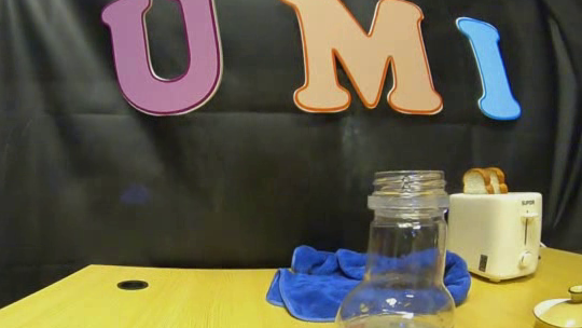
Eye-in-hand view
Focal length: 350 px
Less than 10 in from the camera: is that where the spot at 424,320 is?

yes

Less than 40 in from the camera: is that where the spot at 371,175 is?

yes

Less than 60 in from the camera: is that where the spot at 249,93 is?

yes

Less than 50 in from the camera: is that where the spot at 255,37 is?

yes

Less than 10 in from the camera: is that where the spot at 227,187 is?

no

